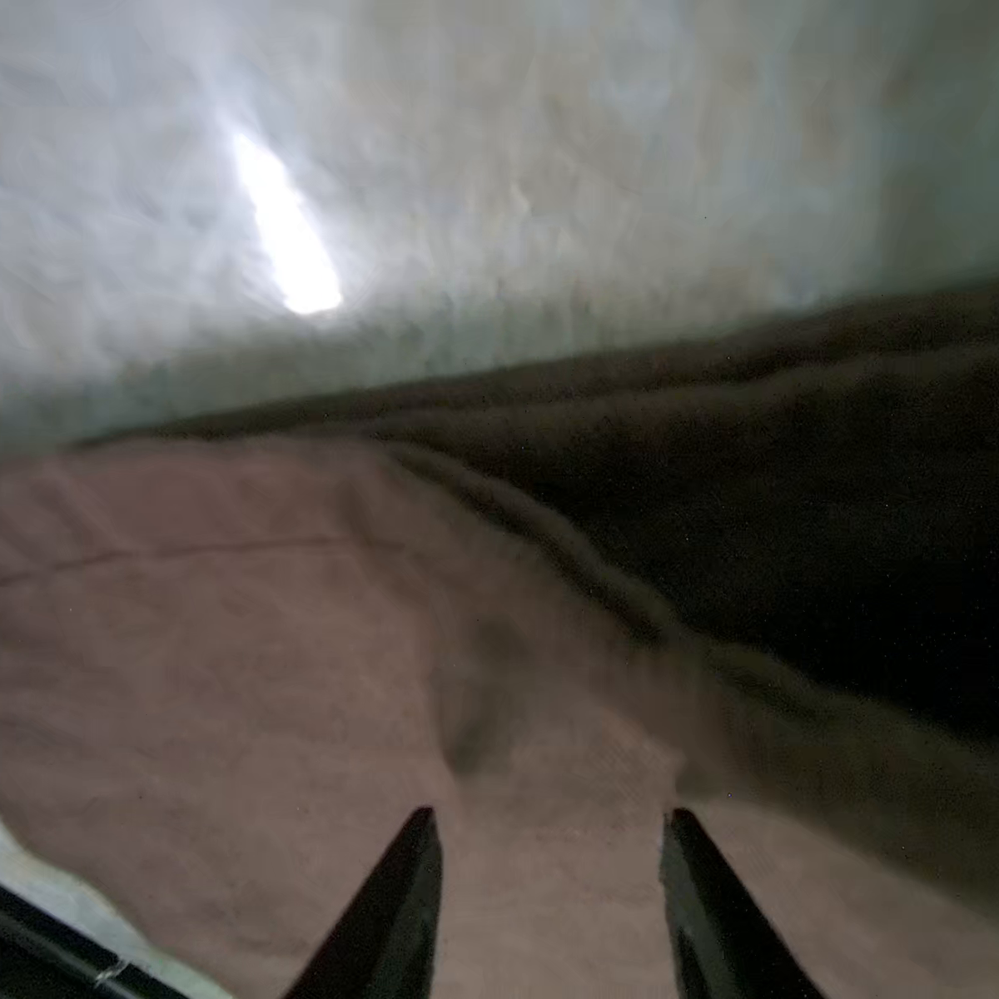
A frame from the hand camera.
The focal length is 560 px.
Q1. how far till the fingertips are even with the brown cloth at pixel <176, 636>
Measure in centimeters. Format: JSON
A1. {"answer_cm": 0.9}

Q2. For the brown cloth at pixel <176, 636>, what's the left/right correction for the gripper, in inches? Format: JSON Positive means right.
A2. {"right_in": -2.3}

